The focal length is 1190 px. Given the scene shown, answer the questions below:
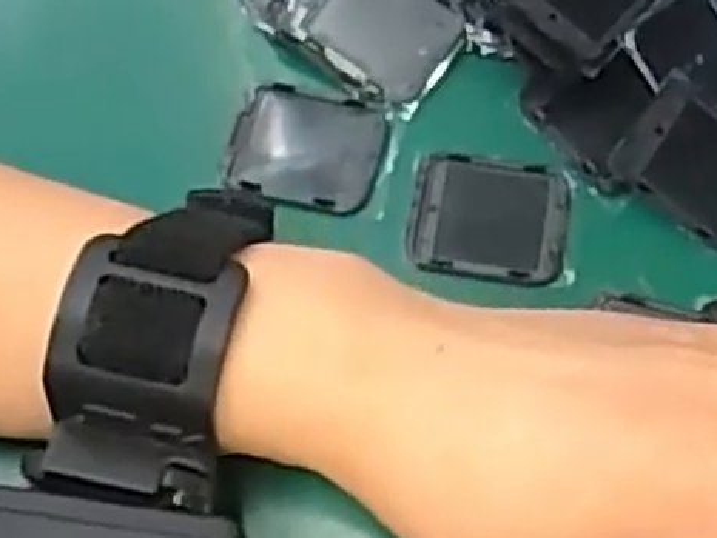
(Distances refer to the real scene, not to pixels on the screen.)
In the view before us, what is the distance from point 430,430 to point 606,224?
0.312 ft

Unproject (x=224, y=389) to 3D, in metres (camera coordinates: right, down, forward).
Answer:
(-0.027, 0.024, 0.244)

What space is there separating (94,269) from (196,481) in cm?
4.9

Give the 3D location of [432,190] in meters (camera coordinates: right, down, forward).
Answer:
(0.019, -0.021, 0.308)

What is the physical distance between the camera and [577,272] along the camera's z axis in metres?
0.299

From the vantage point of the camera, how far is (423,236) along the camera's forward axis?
1.000ft

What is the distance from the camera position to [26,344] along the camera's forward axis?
0.253 meters

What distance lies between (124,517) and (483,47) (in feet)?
0.509

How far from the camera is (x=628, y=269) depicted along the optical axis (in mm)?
298

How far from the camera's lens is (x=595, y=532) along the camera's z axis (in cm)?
22.2

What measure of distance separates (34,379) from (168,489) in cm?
3.7

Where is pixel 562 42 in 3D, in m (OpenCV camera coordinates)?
(0.052, -0.058, 0.300)

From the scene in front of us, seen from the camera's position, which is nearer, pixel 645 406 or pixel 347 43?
pixel 645 406

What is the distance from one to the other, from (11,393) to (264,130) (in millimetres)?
101

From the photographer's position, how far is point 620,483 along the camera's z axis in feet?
0.722

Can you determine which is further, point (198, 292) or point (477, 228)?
point (477, 228)

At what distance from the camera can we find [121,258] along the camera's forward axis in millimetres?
247

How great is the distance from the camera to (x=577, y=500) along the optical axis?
0.224 metres

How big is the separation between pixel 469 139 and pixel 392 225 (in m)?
0.032

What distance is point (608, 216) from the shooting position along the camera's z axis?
30.4 cm
